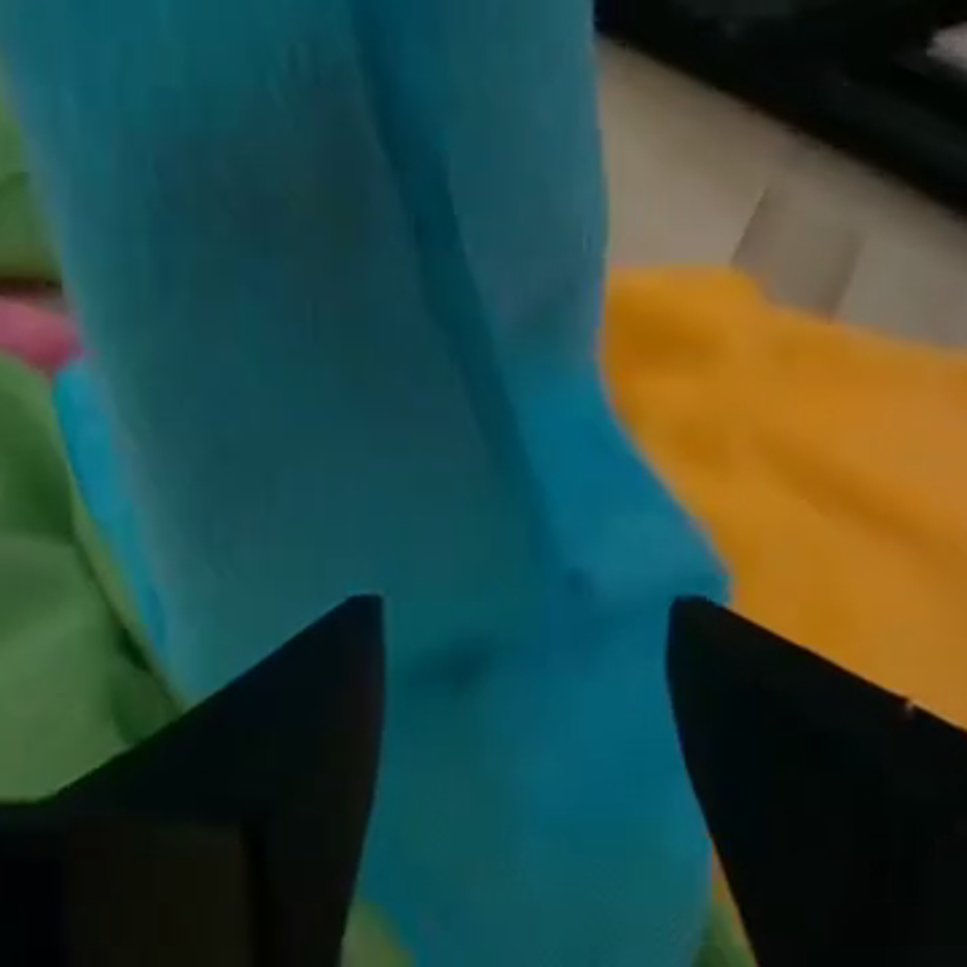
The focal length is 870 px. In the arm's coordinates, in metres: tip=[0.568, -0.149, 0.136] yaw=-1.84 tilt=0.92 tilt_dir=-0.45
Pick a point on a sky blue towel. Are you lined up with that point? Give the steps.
Sky blue towel: pixel (312, 159)
Where the gripper would land if lowered vertically: (390, 824)
Error right in the picture: about -0.035 m
Error up in the picture: about 0.046 m
Picture right, in the arm's axes = (cos(yaw), sin(yaw)) = (cos(-1.84), sin(-1.84)) = (-0.266, -0.964)
Picture up, in the arm's axes = (-sin(yaw), cos(yaw)) = (0.964, -0.266)
Move = error right * picture right + error up * picture up = -0.035 * (-0.266, -0.964) + 0.046 * (0.964, -0.266) = (0.054, 0.022) m
Target = tip + move = (0.568, -0.149) + (0.054, 0.022) = (0.622, -0.127) m
Length of the move = sqrt(0.054^2 + 0.022^2) = 0.058 m
Lined up (within 0.02 m)? 0.058 >= 0.02, so no
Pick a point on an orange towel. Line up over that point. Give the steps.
Orange towel: pixel (928, 487)
Where the gripper would land if lowered vertically: (390, 824)
Error right in the picture: about 0.169 m
Error up in the picture: about 0.108 m
Picture right, in the arm's axes = (cos(yaw), sin(yaw)) = (cos(-1.84), sin(-1.84)) = (-0.266, -0.964)
Picture up, in the arm's axes = (-sin(yaw), cos(yaw)) = (0.964, -0.266)
Move = error right * picture right + error up * picture up = 0.169 * (-0.266, -0.964) + 0.108 * (0.964, -0.266) = (0.059, -0.192) m
Target = tip + move = (0.568, -0.149) + (0.059, -0.192) = (0.627, -0.341) m
Length of the move = sqrt(0.059^2 + (-0.192)^2) = 0.201 m
Already lined up (within 0.02 m)? 0.201 >= 0.02, so no
